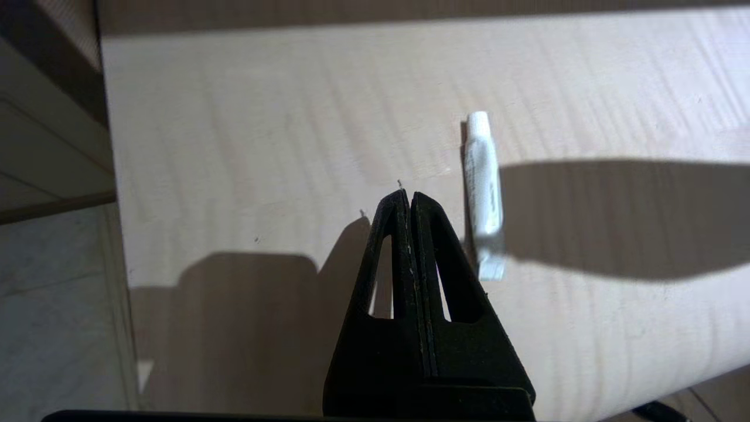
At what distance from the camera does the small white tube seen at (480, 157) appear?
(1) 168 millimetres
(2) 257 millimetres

1

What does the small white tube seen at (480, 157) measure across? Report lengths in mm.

14 millimetres.

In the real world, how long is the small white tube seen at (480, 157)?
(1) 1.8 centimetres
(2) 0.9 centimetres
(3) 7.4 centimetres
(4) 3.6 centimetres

3

